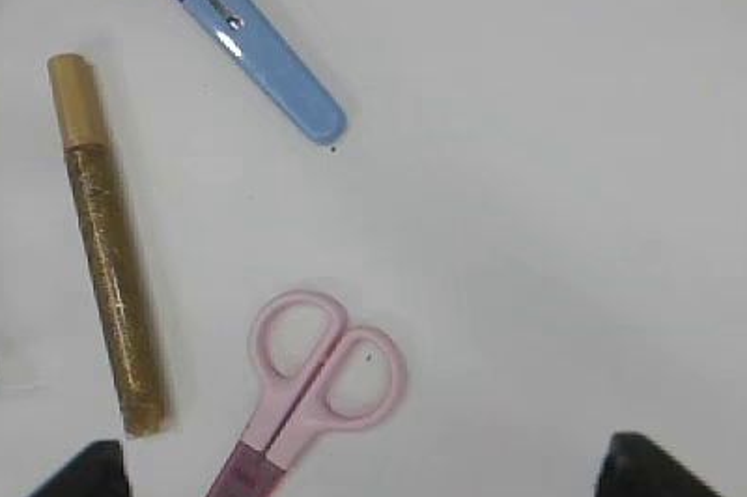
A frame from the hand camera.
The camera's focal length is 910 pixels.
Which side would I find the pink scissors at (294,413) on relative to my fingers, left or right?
My answer: left.
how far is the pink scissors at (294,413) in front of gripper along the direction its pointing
Still 15.2 centimetres.
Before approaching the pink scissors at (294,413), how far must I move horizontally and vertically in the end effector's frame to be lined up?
It's 1.8 centimetres left and 9.2 centimetres down.
